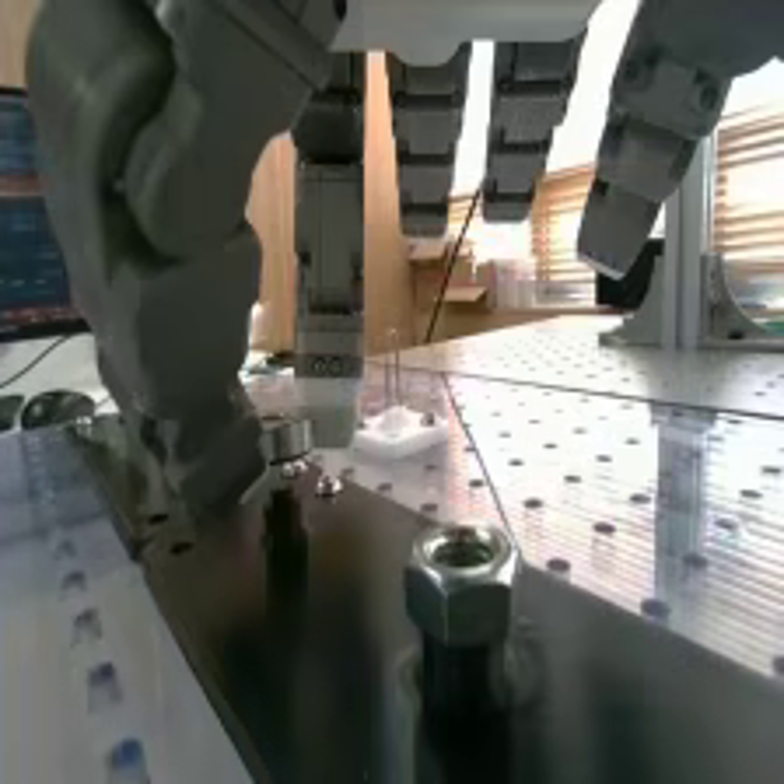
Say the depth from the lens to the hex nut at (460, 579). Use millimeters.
Looking through the camera, the hex nut at (460, 579) is about 76 millimeters away.
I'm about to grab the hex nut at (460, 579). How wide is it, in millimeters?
Width-wise, the hex nut at (460, 579) comes in at 17 millimeters.
